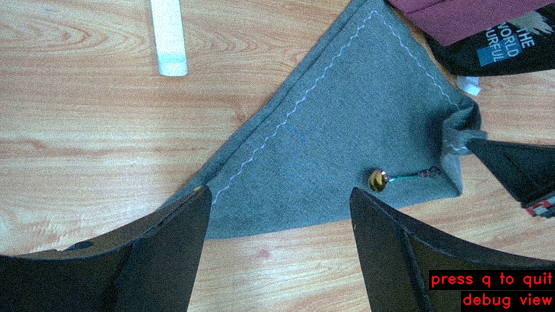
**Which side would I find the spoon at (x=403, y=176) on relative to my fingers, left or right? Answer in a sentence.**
Measured against the claw, the spoon at (x=403, y=176) lies right.

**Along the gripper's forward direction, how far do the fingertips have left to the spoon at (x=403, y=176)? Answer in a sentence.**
To be level with the spoon at (x=403, y=176), the gripper must still advance 18.3 cm.

